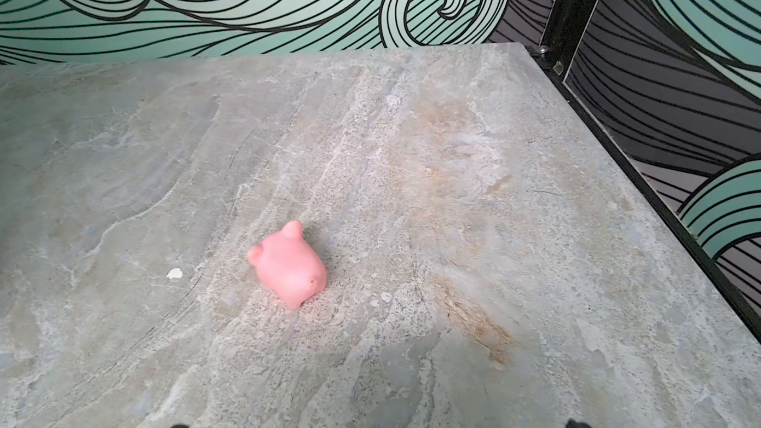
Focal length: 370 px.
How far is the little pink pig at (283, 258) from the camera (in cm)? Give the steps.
True size ≈ 3.9 cm
Opposite edges: (268, 235), (310, 298)
Size in pixels = √((310 - 268)² + (298 - 235)²) = 76 px
Distance from the camera = focal length · true size / size in pixels = 370 · 3.9 / 76 = 19.0 cm
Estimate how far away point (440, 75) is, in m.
0.358
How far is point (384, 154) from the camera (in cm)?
28.4
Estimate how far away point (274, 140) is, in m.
0.291
